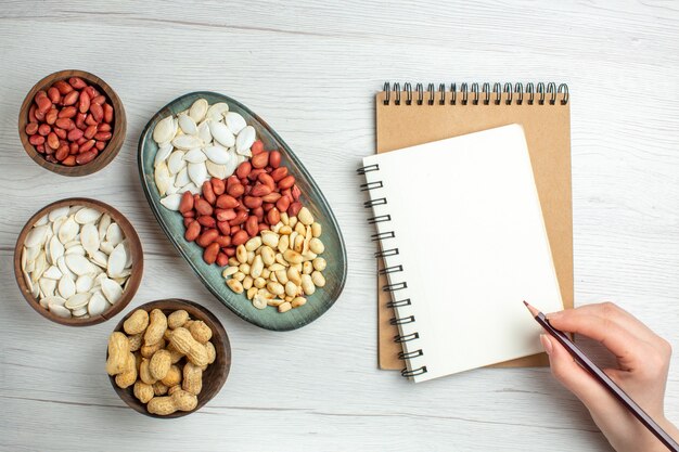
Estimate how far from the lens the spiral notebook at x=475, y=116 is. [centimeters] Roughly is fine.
Around 88 cm.
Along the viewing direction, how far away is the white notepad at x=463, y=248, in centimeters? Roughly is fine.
Maybe 87 cm.
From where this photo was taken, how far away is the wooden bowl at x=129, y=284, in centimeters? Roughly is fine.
83 cm from the camera.
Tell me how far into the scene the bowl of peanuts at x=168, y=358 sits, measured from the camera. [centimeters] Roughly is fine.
It's about 81 cm away.
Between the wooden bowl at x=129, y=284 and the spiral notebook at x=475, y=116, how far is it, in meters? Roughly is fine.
~0.35 m
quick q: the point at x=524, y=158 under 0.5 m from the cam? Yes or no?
No
